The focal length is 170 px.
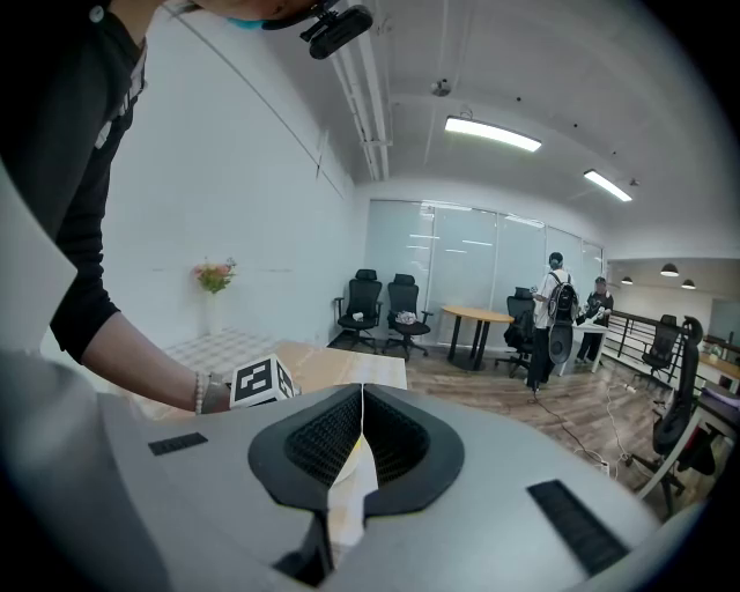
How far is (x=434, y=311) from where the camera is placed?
2.682 meters

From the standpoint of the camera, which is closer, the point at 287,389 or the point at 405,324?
the point at 287,389

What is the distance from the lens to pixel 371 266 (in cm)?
272.9

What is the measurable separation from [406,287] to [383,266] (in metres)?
0.504

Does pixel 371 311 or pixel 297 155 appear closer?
pixel 297 155

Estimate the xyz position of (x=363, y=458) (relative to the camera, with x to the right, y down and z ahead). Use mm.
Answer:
(-8, 331, 281)

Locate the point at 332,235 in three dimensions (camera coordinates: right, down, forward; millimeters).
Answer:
(-418, -735, 2006)

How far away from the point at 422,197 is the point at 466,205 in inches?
28.36

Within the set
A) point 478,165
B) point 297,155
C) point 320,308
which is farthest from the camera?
point 478,165

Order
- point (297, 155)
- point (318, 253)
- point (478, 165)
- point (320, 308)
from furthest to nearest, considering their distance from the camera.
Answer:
point (478, 165) → point (320, 308) → point (318, 253) → point (297, 155)

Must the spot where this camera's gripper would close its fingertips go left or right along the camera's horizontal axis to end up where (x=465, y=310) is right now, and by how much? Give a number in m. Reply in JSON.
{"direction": "right", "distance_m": 1.336}

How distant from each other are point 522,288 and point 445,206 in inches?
65.62

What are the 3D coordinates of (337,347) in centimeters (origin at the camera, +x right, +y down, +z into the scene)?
(-40.6, 68.2, 227.2)

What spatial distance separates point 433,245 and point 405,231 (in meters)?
0.481

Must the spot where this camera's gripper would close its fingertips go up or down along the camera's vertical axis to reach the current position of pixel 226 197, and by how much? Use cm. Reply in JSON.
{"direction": "up", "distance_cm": 53.8}

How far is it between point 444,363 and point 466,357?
1.554ft

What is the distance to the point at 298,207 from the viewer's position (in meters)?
1.275

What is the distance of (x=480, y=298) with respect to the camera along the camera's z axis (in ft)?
8.301

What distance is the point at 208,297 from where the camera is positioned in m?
0.624

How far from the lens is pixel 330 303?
2.196 metres

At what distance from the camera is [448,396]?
1480 millimetres

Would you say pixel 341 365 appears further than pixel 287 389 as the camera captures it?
Yes

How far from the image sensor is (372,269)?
2.575m

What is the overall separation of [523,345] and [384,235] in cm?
247.4

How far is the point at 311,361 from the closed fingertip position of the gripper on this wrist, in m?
0.563

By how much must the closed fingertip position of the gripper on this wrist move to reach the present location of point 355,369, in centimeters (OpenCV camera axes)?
(-3.4, 20.1, 47.5)

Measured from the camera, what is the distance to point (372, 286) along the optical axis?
251.9 centimetres
